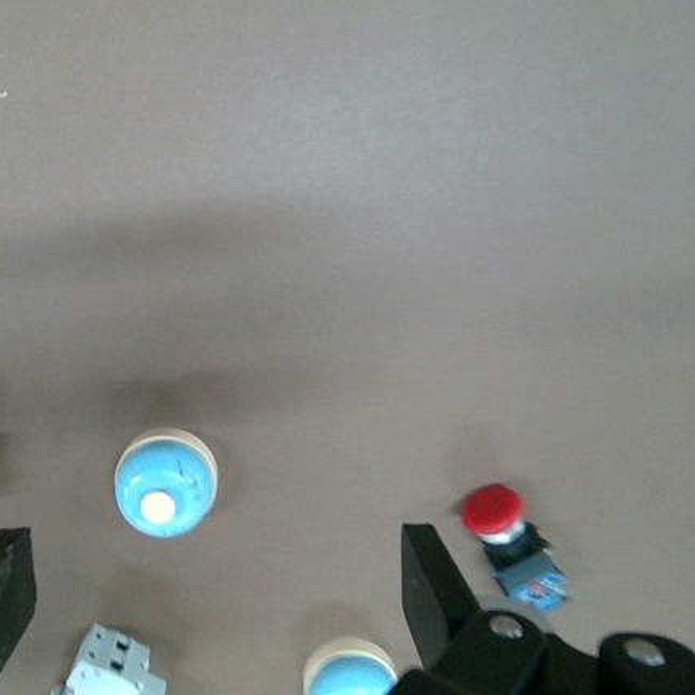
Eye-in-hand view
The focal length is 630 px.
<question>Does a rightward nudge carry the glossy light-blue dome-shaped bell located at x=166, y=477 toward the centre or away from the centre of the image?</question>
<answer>Toward the centre.</answer>
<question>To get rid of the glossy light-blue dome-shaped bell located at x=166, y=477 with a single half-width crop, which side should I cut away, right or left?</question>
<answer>Left.</answer>
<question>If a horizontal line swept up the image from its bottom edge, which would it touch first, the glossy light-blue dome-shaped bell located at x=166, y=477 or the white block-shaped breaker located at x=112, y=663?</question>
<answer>The white block-shaped breaker.</answer>
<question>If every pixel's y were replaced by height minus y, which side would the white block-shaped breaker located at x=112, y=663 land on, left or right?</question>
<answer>Left.</answer>
